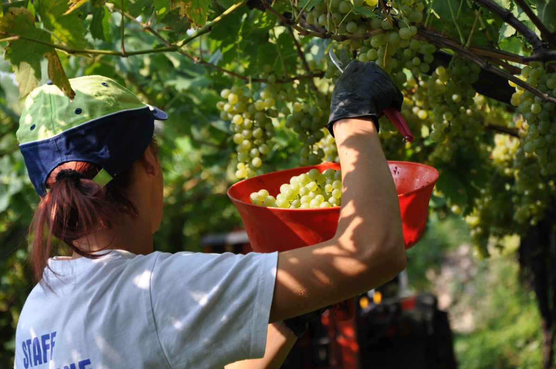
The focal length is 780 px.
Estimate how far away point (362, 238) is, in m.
1.042
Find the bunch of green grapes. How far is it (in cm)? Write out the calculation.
Position in the image: (453, 109)
Edges: (449, 161), (456, 59)
Apparent size = √((456 - 449)² + (161 - 59)²) = 102 px
Physical size ≈ 21.1 cm
Distance = focal length · physical size / apparent size = 780 · 21.1 / 102 = 161.4 cm
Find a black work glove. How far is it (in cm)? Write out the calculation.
Position in the image: (363, 94)
Edges: (330, 107), (392, 82)
Apparent size = √((392 - 330)² + (107 - 82)²) = 67 px
Physical size ≈ 10.2 cm
Distance = focal length · physical size / apparent size = 780 · 10.2 / 67 = 118.7 cm
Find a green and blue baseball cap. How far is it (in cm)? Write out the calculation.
Position in the image: (84, 128)
Edges: (17, 139), (167, 115)
Apparent size = √((167 - 17)² + (139 - 115)²) = 152 px
Physical size ≈ 23.7 cm
Distance = focal length · physical size / apparent size = 780 · 23.7 / 152 = 121.6 cm
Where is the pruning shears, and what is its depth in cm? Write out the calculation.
Position in the image: (387, 111)
Edges: (328, 50), (413, 139)
Apparent size = √((413 - 328)² + (139 - 50)²) = 123 px
Physical size ≈ 19.5 cm
Distance = focal length · physical size / apparent size = 780 · 19.5 / 123 = 123.7 cm
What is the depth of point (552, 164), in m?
1.540
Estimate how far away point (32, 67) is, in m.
1.335
